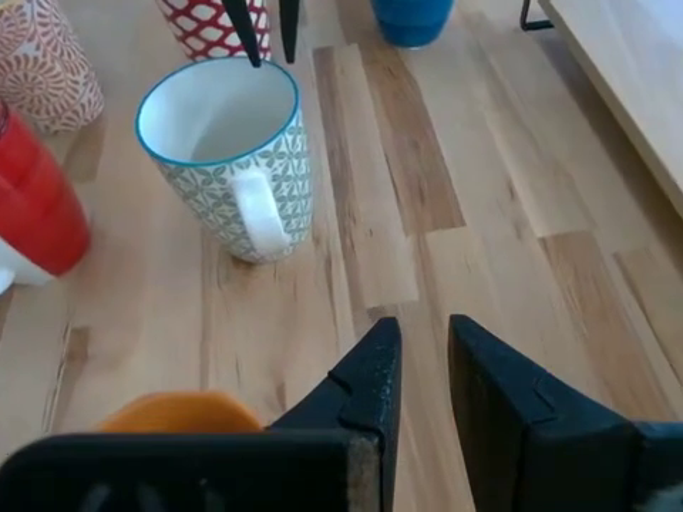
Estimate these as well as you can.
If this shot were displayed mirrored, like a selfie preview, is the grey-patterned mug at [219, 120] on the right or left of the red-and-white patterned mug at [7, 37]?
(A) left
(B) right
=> (A) left
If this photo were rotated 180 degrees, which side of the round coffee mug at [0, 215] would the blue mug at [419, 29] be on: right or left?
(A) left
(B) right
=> (A) left
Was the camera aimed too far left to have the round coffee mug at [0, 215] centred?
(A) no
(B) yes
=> (A) no
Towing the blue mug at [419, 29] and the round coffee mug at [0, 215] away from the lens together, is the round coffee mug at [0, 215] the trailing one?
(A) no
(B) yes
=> (B) yes
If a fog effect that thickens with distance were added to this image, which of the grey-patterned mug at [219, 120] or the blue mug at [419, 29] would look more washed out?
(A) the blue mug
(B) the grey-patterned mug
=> (A) the blue mug
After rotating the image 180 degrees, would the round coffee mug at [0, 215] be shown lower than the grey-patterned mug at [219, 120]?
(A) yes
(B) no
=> (B) no
